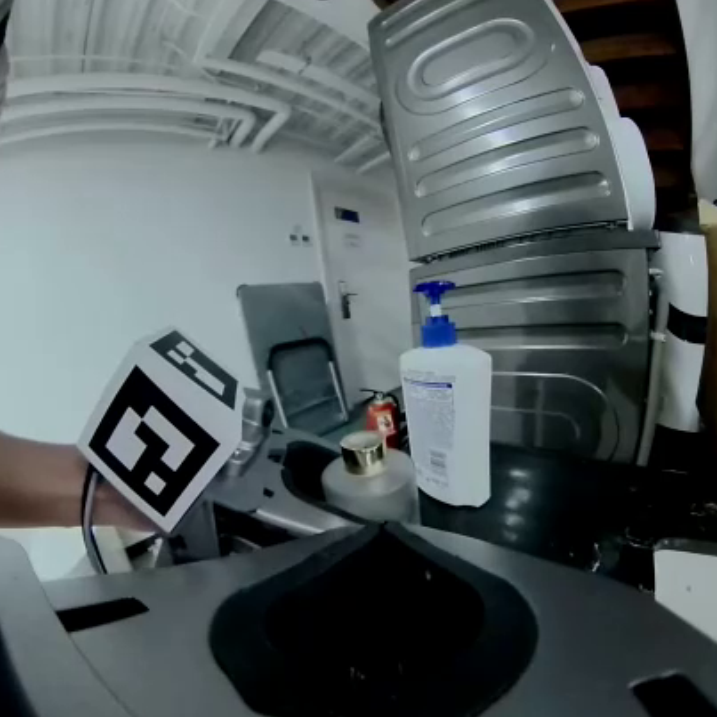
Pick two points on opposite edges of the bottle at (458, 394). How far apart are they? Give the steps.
Physical span ≈ 7.5 cm
Edges: (404, 394), (490, 394)
Span in the image = 490 − 404 = 86 px
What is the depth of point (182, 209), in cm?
120.0
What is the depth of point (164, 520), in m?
0.099
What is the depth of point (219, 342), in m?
1.494
